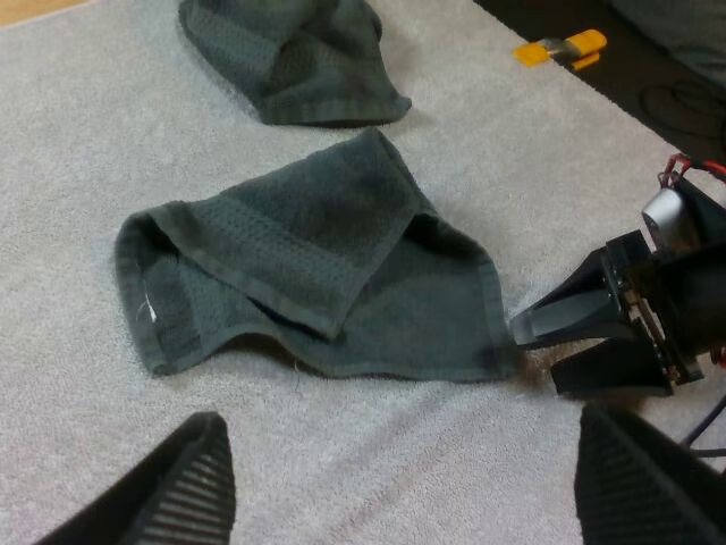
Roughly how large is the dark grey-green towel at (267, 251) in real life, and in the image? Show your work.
Physical span ≈ 27.0 cm
Edges: (116, 249), (488, 256)
Span in pixels = √((488 − 116)² + (256 − 249)²) = 372 px
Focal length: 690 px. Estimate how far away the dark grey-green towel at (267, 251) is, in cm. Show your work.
Distance = focal length × physical span ÷ span in pixels = 690 × 27.0 ÷ 372 = 50.1 cm
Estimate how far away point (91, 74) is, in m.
0.579
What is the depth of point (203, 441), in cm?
9.4
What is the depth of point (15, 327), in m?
0.437
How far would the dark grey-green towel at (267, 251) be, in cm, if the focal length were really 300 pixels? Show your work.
Distance = focal length × physical span ÷ span in pixels = 300 × 27.0 ÷ 372 = 21.8 cm
